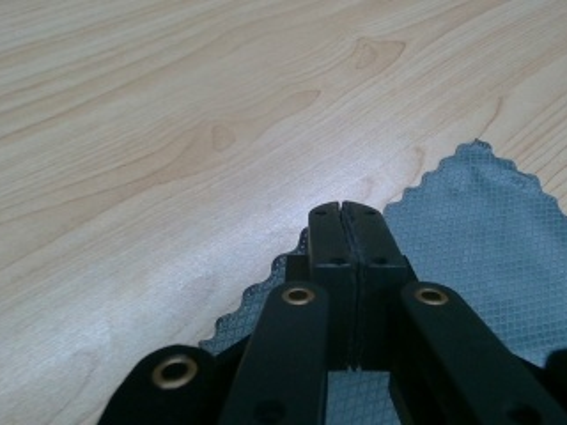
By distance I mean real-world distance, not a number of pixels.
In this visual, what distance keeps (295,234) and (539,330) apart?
105 mm

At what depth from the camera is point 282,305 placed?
0.07 metres

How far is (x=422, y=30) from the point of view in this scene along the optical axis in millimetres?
229

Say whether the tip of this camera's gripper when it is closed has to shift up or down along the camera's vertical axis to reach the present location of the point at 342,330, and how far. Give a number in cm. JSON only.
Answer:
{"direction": "down", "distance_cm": 1.8}

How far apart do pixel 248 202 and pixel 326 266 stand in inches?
3.69

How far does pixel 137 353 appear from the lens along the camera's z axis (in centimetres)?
14.2

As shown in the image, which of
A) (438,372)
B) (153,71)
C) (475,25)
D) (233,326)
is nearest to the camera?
(438,372)

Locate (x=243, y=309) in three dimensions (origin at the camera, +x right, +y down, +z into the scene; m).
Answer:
(-0.015, 0.037, 0.146)

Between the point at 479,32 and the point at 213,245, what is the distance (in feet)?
0.68

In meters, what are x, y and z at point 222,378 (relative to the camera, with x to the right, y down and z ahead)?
(-0.010, 0.026, 0.061)

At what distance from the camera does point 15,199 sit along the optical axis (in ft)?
0.55

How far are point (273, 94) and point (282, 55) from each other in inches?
1.15

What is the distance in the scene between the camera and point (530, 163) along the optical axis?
0.19m

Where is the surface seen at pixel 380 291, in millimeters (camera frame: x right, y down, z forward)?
(21, 17, 81)

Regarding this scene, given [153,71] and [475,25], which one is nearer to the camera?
[153,71]

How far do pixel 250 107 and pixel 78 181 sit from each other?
86 mm

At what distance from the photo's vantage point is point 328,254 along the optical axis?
86mm

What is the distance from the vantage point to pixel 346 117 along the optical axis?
0.639 feet

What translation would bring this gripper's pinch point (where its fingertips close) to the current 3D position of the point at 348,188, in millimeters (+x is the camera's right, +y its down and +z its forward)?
(14, -18, 65)

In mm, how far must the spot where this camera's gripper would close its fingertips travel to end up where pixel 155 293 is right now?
81

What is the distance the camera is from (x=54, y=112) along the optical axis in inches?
7.38

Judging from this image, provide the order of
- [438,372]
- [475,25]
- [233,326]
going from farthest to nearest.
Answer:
1. [475,25]
2. [233,326]
3. [438,372]

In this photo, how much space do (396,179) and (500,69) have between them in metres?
0.11

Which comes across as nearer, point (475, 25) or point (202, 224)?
point (202, 224)

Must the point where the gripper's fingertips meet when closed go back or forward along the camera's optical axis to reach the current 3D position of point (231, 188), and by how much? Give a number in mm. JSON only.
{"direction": "forward", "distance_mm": 62}

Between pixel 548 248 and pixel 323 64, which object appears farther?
pixel 323 64

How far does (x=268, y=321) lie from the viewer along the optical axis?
6.7 centimetres
